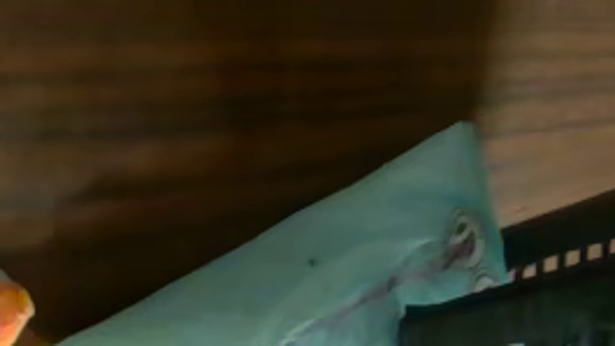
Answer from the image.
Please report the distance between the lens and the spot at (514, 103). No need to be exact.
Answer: 218 mm
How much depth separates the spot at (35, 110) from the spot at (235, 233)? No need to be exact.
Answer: 35 mm
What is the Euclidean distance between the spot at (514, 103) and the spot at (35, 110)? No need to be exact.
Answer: 138 mm
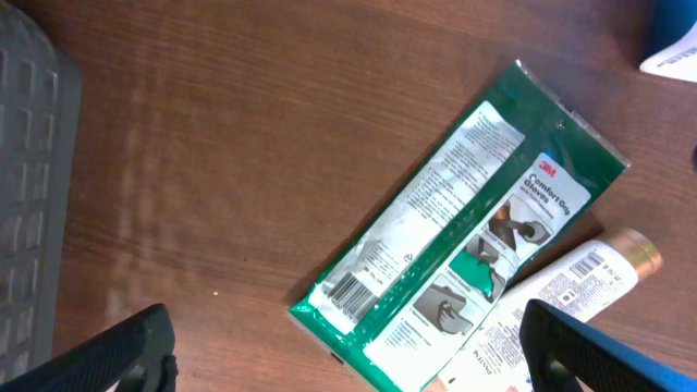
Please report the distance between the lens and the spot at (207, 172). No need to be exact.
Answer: 320 mm
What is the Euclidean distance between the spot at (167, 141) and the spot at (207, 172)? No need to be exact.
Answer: 46 mm
